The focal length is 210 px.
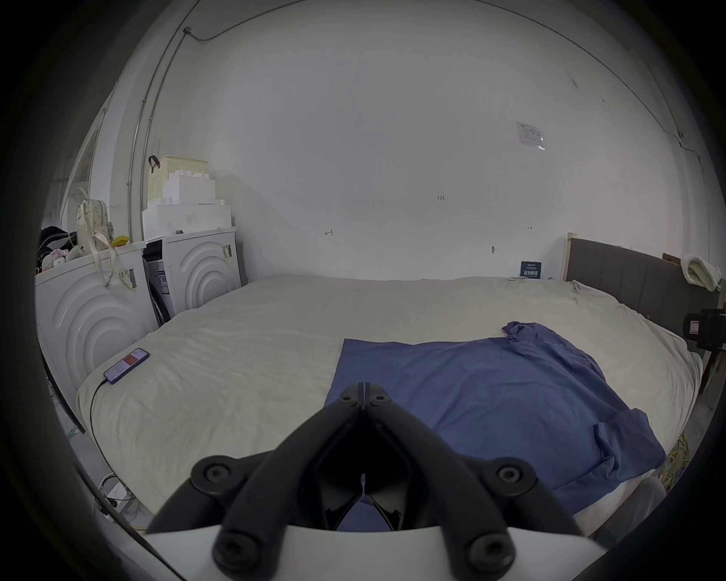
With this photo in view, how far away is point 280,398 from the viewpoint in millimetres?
343

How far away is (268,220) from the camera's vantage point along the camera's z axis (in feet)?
4.08

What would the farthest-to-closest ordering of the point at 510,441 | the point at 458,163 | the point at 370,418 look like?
the point at 458,163 > the point at 510,441 > the point at 370,418

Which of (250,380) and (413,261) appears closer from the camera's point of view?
(250,380)

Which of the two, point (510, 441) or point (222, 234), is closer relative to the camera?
point (510, 441)

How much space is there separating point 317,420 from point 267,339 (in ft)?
1.73

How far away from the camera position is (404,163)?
1056 millimetres

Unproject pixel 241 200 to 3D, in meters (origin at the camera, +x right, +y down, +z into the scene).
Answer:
(-0.833, -0.621, 1.224)

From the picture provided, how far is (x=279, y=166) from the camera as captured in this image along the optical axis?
1.13 metres

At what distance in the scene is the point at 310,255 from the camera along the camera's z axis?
4.198ft

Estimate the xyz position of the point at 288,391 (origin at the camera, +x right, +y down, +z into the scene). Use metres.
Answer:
(-0.143, 0.190, 0.361)

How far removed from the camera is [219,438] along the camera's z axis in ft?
0.77

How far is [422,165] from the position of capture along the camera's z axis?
1.05 m

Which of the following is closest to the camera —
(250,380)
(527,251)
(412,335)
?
(250,380)

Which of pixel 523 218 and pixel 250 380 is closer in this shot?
pixel 250 380

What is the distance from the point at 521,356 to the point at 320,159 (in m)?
1.32

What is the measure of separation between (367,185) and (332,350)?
97.1cm

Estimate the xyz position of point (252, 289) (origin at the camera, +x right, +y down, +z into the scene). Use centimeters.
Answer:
(-54.8, -0.9, 96.9)

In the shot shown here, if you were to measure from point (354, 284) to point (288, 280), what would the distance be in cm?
38.2

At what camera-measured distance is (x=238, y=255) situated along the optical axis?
134.7cm

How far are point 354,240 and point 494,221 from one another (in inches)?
33.49

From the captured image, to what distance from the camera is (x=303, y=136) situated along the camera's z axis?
1060mm

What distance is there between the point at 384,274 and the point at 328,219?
0.47 meters
